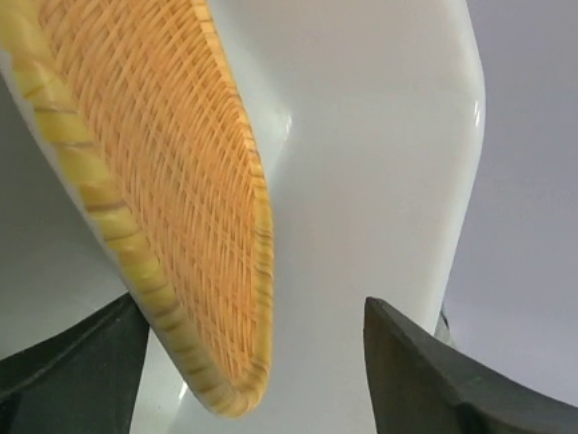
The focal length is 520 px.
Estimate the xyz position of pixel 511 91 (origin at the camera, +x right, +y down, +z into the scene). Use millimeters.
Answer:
(153, -86, 366)

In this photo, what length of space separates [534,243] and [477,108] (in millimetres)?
274

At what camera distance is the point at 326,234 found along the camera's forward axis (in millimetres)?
321

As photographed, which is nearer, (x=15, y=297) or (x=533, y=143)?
(x=15, y=297)

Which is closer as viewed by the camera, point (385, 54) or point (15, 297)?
point (15, 297)

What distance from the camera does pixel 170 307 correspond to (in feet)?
0.380

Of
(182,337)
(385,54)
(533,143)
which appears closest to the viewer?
(182,337)

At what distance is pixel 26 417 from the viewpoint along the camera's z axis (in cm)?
7.5

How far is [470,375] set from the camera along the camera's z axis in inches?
3.47

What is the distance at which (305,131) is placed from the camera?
352 mm

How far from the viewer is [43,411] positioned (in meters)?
0.081

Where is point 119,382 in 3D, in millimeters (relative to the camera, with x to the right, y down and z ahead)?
(-39, 38, 118)

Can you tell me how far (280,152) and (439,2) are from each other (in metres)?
0.139

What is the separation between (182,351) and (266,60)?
0.234 m

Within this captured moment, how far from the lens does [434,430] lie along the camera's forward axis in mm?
81

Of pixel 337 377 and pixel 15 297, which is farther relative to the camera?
pixel 337 377

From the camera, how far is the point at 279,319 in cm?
30.7

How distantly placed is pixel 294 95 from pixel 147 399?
0.668 feet

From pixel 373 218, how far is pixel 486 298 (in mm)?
444

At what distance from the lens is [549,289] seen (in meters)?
0.600

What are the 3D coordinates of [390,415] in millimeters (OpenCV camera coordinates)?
(22, 44, 113)

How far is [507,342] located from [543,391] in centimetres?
19.3

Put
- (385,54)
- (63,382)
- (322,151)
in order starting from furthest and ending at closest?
1. (322,151)
2. (385,54)
3. (63,382)
